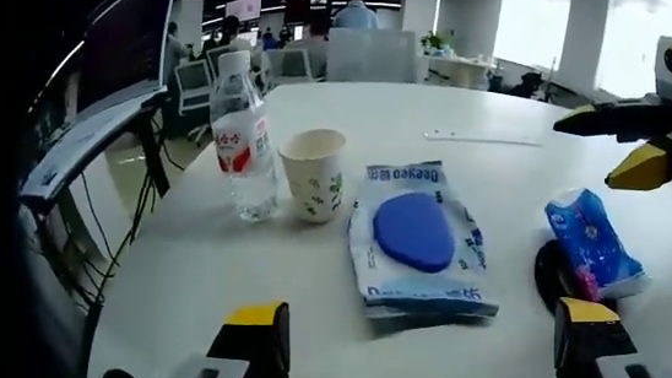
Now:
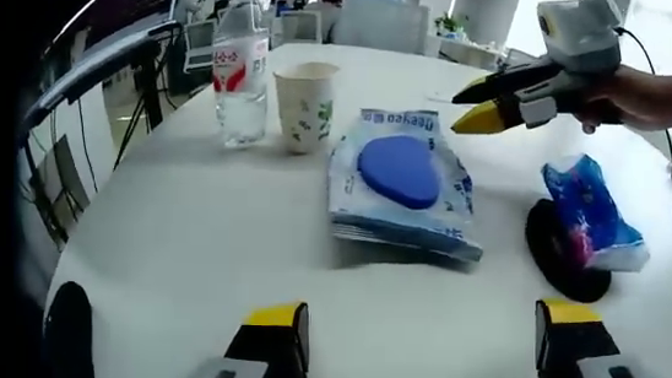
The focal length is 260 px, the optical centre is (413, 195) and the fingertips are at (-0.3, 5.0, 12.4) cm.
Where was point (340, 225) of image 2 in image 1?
[372, 307]
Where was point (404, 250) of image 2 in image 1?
[427, 318]
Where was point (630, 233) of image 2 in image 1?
[632, 266]
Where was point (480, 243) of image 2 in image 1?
[495, 299]
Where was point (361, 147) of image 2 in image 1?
[374, 212]
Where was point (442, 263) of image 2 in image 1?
[461, 321]
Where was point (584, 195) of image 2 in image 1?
[588, 232]
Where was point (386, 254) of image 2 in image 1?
[412, 322]
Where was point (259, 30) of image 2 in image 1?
[256, 107]
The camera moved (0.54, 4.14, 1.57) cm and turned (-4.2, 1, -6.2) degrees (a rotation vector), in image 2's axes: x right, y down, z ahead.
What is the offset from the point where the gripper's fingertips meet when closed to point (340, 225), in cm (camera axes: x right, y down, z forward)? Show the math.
Same point in image 1: (372, 307)
Lens distortion: too large to triangulate
Depth by eye ≈ 14.8 cm
Right of the camera = (x - centre x) * depth / focal length = (340 - 413) * 14.8 / 260 = -4.2 cm
Down from the camera = (y - centre y) * depth / focal length = (225 - 195) * 14.8 / 260 = 1.7 cm
Offset = (right, down, depth) - fingertips = (-4.2, 1.7, 14.8) - (-0.3, 5.0, 12.4) = (-3.9, -3.3, 2.4) cm
Is that point where the fingertips would close? no
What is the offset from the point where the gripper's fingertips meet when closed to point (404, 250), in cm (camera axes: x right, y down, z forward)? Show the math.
Same point in image 1: (427, 318)
Lens distortion: too large to triangulate
Depth by eye ≈ 17.8 cm
Right of the camera = (x - centre x) * depth / focal length = (404 - 413) * 17.8 / 260 = -0.6 cm
Down from the camera = (y - centre y) * depth / focal length = (250 - 195) * 17.8 / 260 = 3.8 cm
Offset = (right, down, depth) - fingertips = (-0.6, 3.8, 17.8) - (-0.3, 5.0, 12.4) = (-0.3, -1.2, 5.4) cm
Is that point where the fingertips would close? no
